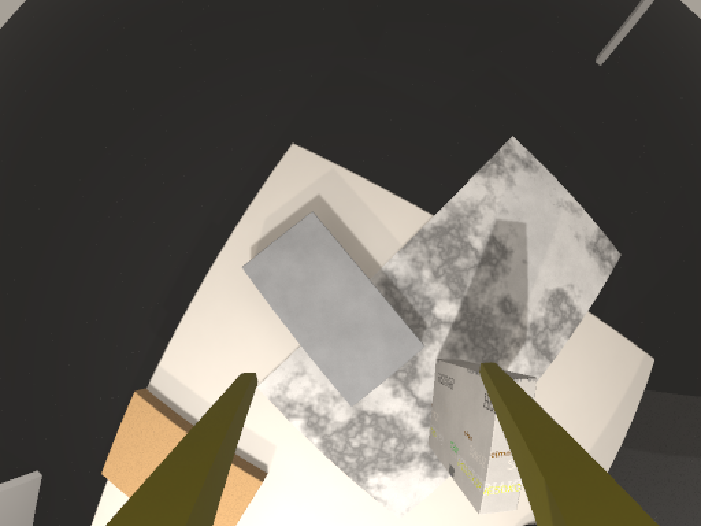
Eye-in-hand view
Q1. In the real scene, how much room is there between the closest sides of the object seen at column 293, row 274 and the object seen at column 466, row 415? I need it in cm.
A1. 2.4

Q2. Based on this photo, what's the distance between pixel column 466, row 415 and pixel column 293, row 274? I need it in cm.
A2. 20.6

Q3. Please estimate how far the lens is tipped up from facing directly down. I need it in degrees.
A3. 11

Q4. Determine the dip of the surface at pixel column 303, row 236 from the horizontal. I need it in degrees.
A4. 0

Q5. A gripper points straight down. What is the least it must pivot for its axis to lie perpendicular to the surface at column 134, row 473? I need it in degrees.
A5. 0

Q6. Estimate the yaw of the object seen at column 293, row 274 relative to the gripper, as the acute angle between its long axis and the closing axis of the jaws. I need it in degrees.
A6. 53

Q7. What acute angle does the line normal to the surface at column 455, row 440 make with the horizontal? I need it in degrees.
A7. 0

